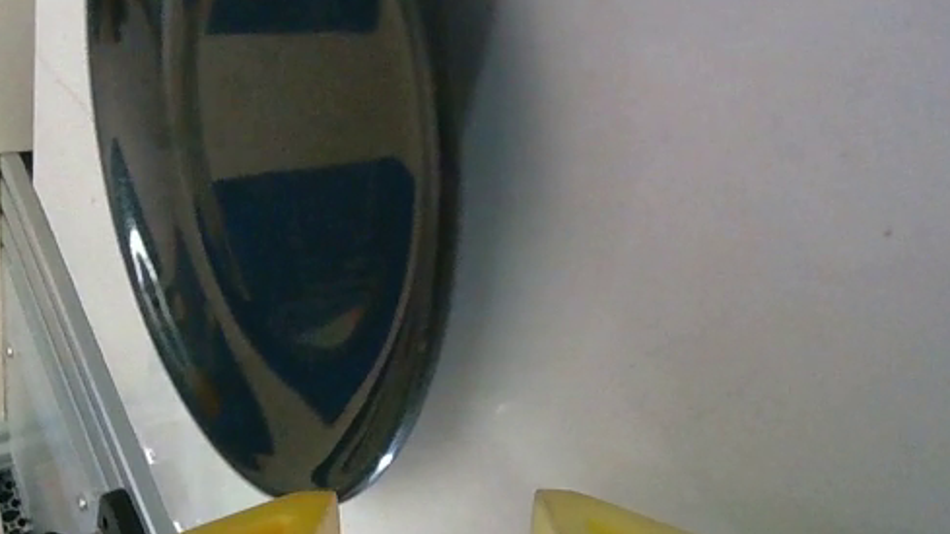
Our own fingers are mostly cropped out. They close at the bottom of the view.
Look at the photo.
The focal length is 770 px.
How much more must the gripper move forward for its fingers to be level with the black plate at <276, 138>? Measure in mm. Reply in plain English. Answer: In the gripper's forward direction, the gap from the tips to the black plate at <276, 138> measures 72 mm.
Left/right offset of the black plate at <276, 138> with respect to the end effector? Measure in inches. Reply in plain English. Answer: To line the gripper up with the black plate at <276, 138>, it needs to move 1.2 in left.
